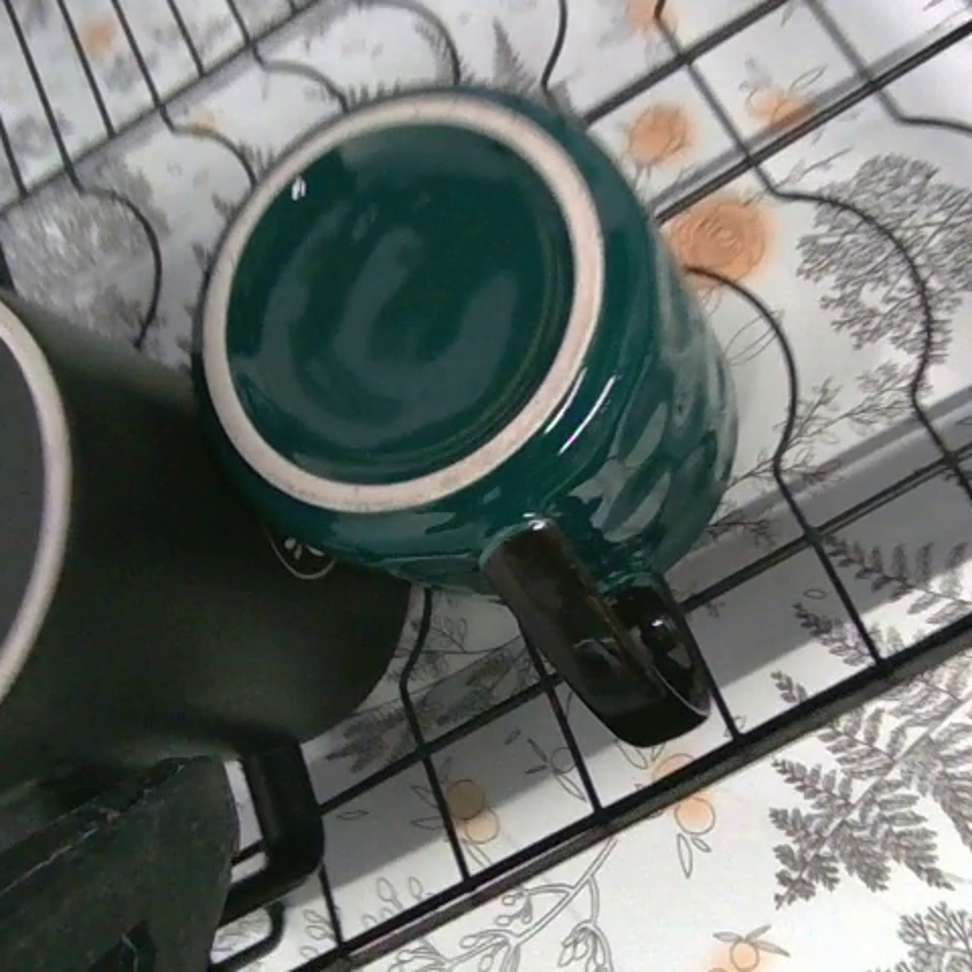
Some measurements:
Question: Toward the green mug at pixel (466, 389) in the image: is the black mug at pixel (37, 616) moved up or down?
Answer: up

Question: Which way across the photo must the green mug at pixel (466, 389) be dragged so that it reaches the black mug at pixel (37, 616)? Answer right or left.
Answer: left

